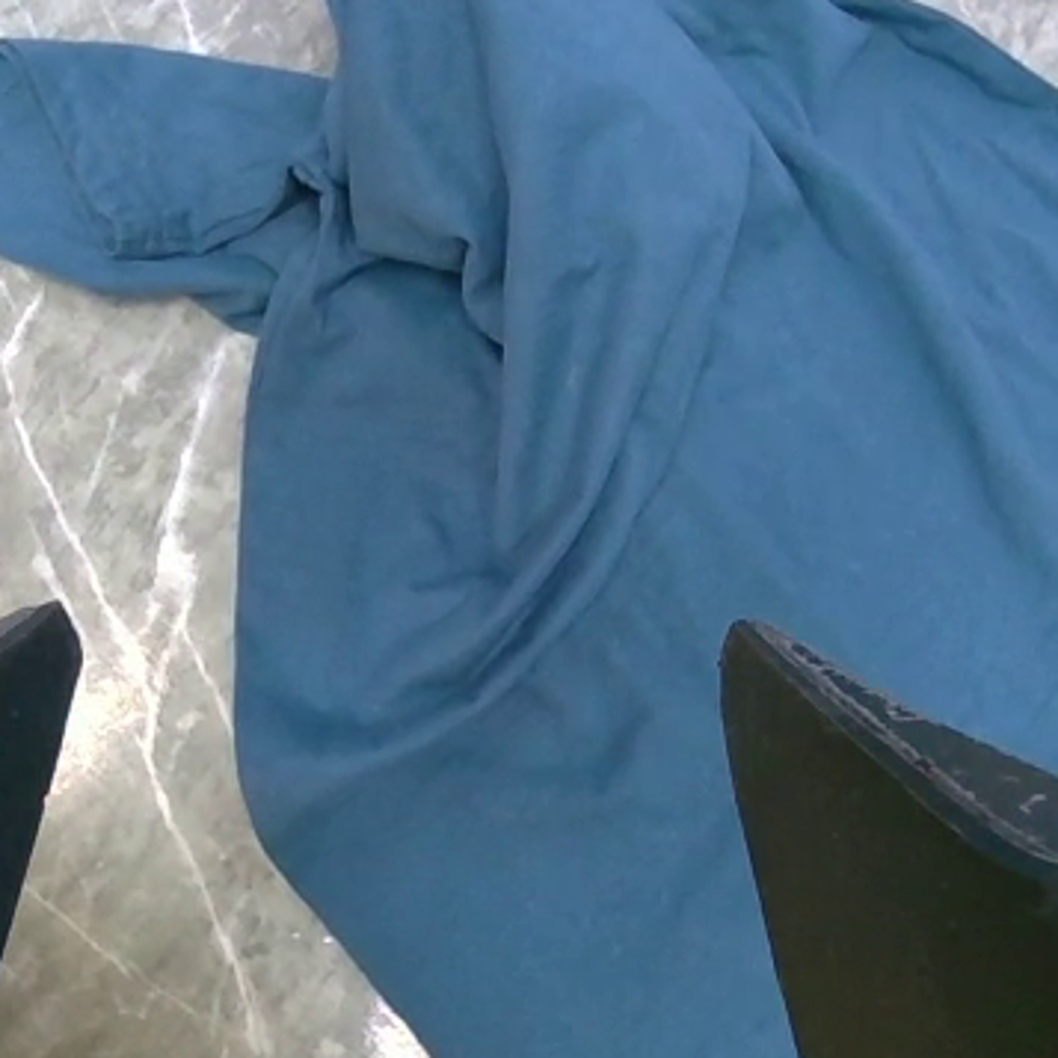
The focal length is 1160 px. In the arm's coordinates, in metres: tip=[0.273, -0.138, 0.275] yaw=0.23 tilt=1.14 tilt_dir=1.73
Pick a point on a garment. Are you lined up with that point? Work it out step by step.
Garment: at (689, 291)
Spot straight below the gripper: (315, 738)
Error right in the picture ≈ 0.118 m
Error up in the picture ≈ 0.147 m
Picture right, in the arm's axes = (cos(yaw), sin(yaw)) = (cos(0.23), sin(0.23)) = (0.974, 0.228)
Picture up, in the arm's axes = (-sin(yaw), cos(yaw)) = (-0.228, 0.974)
Move = error right × picture right + error up × picture up = 0.118 × (0.974, 0.228) + 0.147 × (-0.228, 0.974) = (0.081, 0.170) m
Target = tip + move = (0.273, -0.138) + (0.081, 0.170) = (0.354, 0.032) m
Distance to move = √(0.081² + 0.170²) = 0.188 m
Lined up (within 0.02 m)? 0.188 ≥ 0.02, so no
